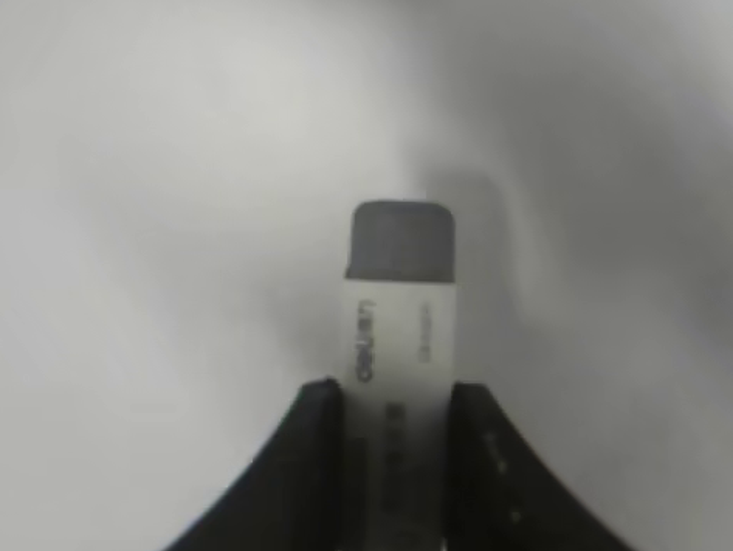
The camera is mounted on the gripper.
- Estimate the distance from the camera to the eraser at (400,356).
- Roughly 11.3 centimetres
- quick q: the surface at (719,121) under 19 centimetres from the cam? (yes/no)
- Yes
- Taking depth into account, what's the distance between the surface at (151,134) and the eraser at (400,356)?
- Roughly 8.5 centimetres
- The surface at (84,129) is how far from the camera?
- Roughly 16.8 centimetres
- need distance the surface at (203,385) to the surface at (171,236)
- Roughly 3.5 centimetres
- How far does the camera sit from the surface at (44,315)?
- Roughly 17.9 centimetres
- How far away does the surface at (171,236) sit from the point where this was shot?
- Roughly 16.9 centimetres
